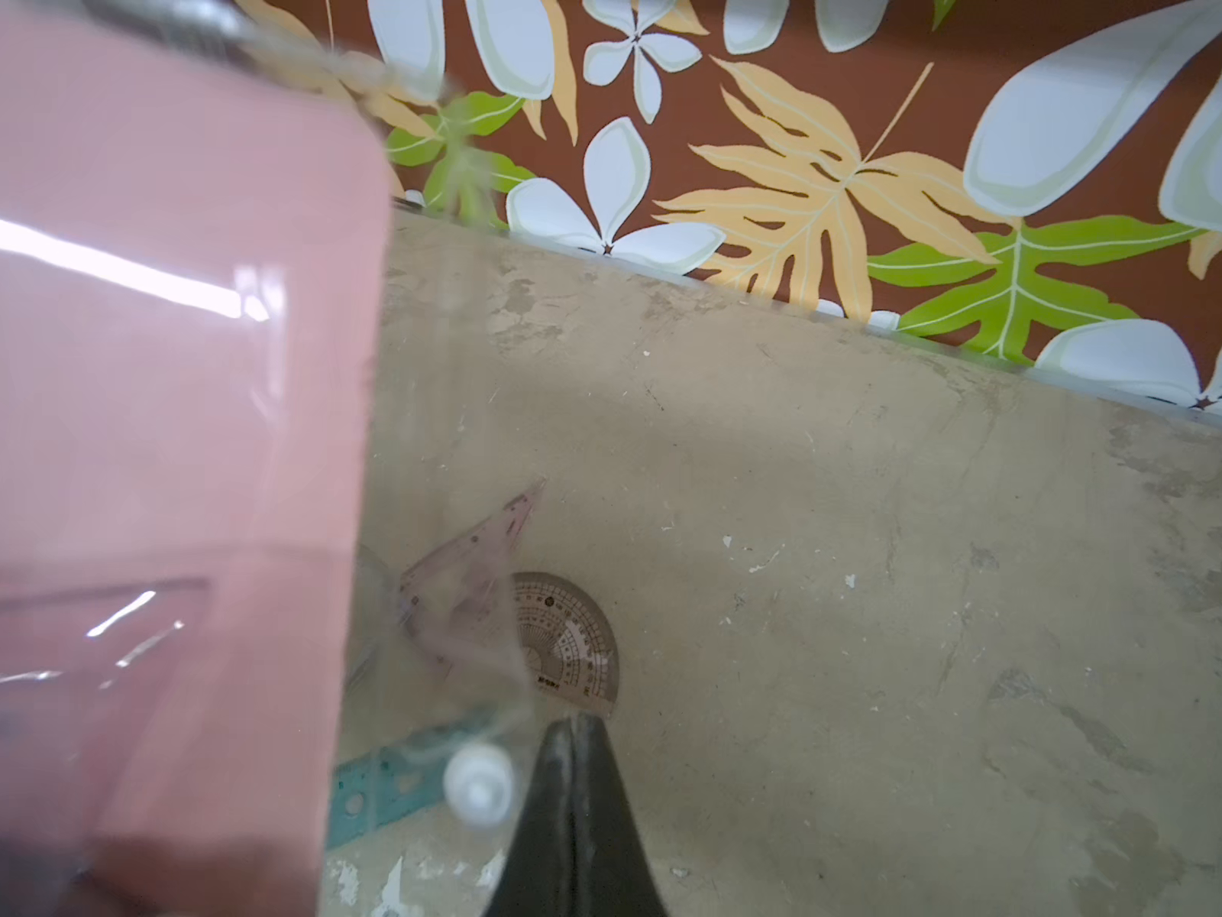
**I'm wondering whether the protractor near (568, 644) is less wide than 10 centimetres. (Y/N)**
Y

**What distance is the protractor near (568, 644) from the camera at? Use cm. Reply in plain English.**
Looks like 27.9 centimetres.

